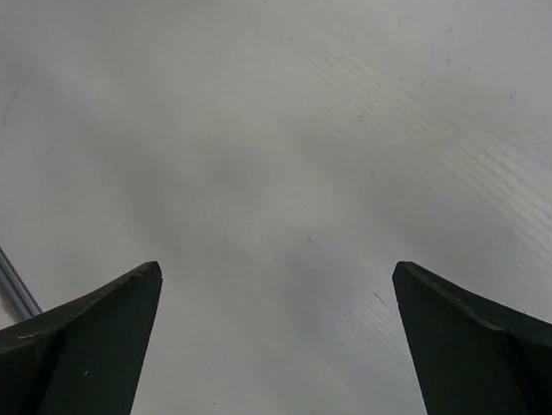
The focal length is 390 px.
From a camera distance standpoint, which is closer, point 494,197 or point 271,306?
point 494,197

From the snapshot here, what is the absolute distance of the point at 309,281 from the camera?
279 mm

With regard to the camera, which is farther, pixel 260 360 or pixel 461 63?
pixel 260 360

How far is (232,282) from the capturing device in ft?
1.015

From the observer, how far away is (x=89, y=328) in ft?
0.304

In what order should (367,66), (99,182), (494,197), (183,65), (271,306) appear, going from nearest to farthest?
1. (494,197)
2. (367,66)
3. (271,306)
4. (183,65)
5. (99,182)

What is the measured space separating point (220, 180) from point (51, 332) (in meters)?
0.237

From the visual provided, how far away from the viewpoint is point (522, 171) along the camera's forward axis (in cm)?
21.8

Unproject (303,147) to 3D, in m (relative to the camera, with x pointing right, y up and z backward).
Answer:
(0.020, 0.043, -0.280)

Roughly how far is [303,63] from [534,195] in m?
0.170

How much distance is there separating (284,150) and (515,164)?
14.8cm

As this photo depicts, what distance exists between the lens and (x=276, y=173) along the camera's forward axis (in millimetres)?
290

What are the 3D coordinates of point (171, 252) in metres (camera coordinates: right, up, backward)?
(-0.089, -0.039, -0.337)

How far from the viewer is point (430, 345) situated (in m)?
0.114

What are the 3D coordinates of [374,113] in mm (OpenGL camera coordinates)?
(65, 62, -256)

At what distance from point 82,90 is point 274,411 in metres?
0.345

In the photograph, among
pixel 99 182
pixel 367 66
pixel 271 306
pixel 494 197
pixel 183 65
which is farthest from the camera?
pixel 99 182

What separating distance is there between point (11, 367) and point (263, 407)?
265mm

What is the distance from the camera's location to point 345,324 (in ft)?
0.877

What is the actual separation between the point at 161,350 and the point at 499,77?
0.328m

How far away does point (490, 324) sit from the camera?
3.27 inches

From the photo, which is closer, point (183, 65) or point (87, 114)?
point (183, 65)

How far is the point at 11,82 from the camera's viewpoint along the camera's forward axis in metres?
0.445
